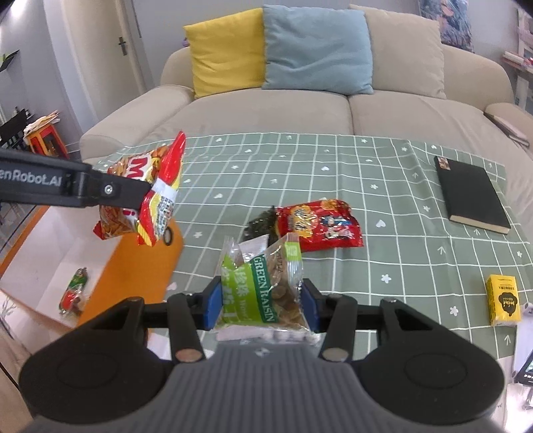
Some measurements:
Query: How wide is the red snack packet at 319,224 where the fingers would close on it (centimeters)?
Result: It measures about 11.4 cm.
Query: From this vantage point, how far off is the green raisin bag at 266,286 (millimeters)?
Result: 136 mm, roughly.
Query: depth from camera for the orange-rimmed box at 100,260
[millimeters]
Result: The depth is 379 mm.
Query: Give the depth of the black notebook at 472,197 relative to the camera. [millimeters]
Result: Approximately 348 mm.
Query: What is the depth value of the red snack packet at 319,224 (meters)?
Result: It's 0.339 m away.
